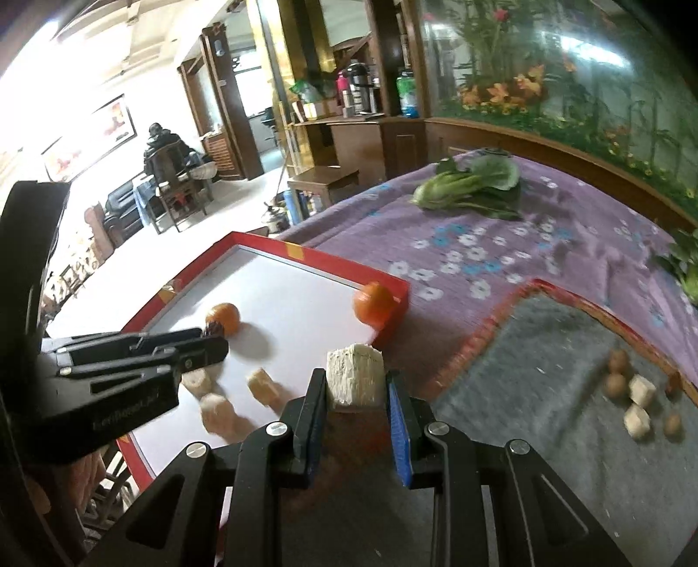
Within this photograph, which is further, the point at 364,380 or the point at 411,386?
the point at 411,386

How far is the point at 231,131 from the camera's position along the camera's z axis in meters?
2.715

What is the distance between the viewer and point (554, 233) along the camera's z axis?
29.5 cm

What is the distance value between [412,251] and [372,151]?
1361 millimetres

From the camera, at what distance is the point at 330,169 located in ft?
4.784

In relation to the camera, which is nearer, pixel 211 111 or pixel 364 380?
pixel 364 380

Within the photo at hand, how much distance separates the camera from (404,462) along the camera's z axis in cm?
6.8

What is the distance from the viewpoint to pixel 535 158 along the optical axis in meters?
0.871

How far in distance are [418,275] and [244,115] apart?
3.816 meters

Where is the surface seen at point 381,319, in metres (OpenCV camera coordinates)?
(0.023, 0.008, 0.206)

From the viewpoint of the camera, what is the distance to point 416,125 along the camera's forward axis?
1184mm

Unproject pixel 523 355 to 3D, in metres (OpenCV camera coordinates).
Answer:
(0.139, 0.037, 0.185)

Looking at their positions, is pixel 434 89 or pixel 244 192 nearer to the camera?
pixel 434 89

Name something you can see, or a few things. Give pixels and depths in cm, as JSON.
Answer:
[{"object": "grey-floored tray", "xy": [545, 362], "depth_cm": 17.5}, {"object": "pale sugarcane chunk", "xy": [354, 375], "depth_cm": 10.8}]

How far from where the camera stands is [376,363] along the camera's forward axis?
0.375 feet

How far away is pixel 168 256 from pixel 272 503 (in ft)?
9.100

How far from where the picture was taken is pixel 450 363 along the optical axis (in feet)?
0.631

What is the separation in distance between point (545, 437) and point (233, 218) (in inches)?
109.26
